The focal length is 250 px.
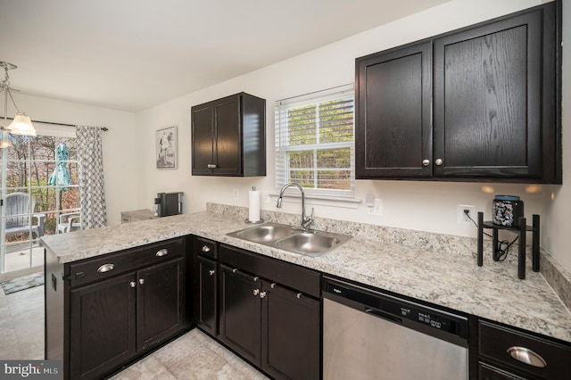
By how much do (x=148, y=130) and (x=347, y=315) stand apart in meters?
4.07

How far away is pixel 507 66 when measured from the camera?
1132 mm

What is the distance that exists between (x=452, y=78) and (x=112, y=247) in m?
2.24

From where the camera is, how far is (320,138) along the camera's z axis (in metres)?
2.17

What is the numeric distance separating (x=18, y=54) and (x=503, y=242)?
3.91m

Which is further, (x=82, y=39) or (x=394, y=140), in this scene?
(x=82, y=39)

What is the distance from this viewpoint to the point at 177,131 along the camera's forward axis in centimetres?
353

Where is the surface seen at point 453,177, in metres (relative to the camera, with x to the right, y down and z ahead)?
(0.85, -0.07, 1.28)

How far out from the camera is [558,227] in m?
1.11

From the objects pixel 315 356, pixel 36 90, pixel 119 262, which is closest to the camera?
pixel 315 356

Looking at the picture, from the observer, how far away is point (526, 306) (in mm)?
936

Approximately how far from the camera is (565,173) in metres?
1.04

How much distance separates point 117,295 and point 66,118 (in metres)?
3.25

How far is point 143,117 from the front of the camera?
164 inches

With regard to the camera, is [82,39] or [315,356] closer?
[315,356]

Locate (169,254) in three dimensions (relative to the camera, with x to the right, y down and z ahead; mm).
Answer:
(-933, 518, 2020)

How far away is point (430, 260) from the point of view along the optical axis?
142 cm

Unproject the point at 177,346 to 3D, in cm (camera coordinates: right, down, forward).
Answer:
(-88, 128, 205)

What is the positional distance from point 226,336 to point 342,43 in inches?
97.3

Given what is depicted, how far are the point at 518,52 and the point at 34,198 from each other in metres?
5.09

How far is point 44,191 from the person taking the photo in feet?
11.5

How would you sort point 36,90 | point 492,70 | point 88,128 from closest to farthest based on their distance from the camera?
1. point 492,70
2. point 36,90
3. point 88,128

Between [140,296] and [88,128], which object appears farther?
[88,128]
